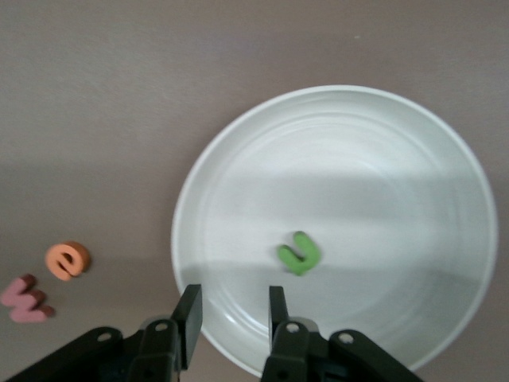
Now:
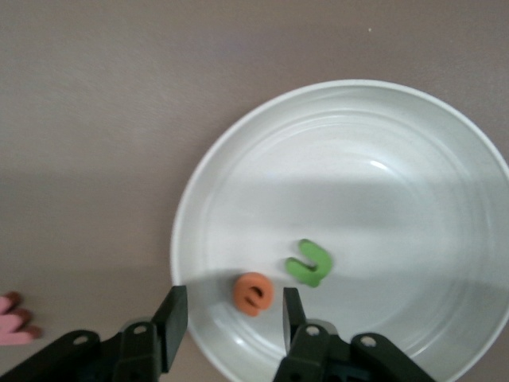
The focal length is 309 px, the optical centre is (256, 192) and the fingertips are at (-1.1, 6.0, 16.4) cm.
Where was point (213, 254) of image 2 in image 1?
[211, 243]
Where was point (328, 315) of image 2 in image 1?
[315, 302]
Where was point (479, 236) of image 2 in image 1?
[454, 230]
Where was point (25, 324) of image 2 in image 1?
[39, 304]
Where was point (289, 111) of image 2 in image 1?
[281, 112]
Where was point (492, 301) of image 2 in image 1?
[464, 288]
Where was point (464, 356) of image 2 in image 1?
[438, 339]
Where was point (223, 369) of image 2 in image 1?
[218, 346]
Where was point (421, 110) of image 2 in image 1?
[401, 113]
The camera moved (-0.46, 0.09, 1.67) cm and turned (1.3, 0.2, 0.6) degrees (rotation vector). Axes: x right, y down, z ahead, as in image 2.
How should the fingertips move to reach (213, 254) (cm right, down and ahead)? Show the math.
In image 1: (211, 243)
Lens distortion: small
Corrected for the turn = (211, 243) rotated by (-1.3, -0.2, -0.6) degrees = (210, 251)
Shift in x = 210 - 213 = -3 px, too small to triangulate
Depth ≈ 19.0 cm
Right of the camera = (x - centre x) * depth / focal length = (213 - 256) * 19.0 / 309 = -2.6 cm
Down from the camera = (y - centre y) * depth / focal length = (254 - 192) * 19.0 / 309 = 3.8 cm
Offset = (right, down, depth) - fingertips = (-2.6, 3.8, 19.0) - (-1.1, 6.0, 16.4) = (-1.5, -2.2, 2.6) cm
Between the fingers? no
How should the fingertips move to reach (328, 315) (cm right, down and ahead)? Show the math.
In image 1: (315, 302)
Lens distortion: small, but the point shifts too little to triangulate reliably
Depth ≈ 20.0 cm
Right of the camera = (x - centre x) * depth / focal length = (328 - 256) * 20.0 / 309 = 4.7 cm
Down from the camera = (y - centre y) * depth / focal length = (315 - 192) * 20.0 / 309 = 8.0 cm
Offset = (right, down, depth) - fingertips = (4.7, 8.0, 20.0) - (-1.1, 6.0, 16.4) = (5.8, 2.0, 3.6) cm
Between the fingers? no
